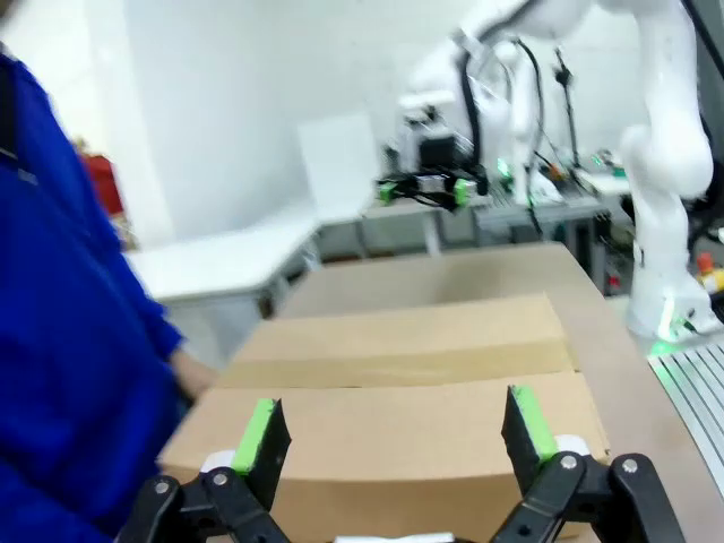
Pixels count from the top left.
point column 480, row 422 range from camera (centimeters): 32.1
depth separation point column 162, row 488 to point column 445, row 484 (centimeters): 18.1
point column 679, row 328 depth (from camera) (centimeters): 56.4
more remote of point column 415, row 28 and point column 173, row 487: point column 415, row 28
